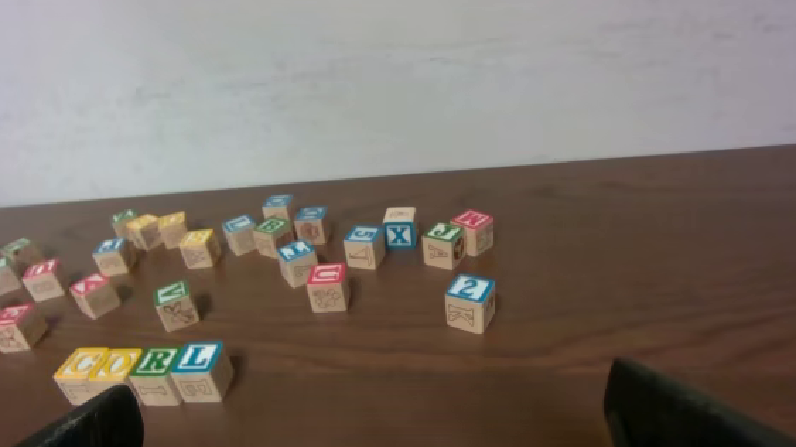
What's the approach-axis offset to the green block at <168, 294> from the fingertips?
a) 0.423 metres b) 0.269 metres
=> b
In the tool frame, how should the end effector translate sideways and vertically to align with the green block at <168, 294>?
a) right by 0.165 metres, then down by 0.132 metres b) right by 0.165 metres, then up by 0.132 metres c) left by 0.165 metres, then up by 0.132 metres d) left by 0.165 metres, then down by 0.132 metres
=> d
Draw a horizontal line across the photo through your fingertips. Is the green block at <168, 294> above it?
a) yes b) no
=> a
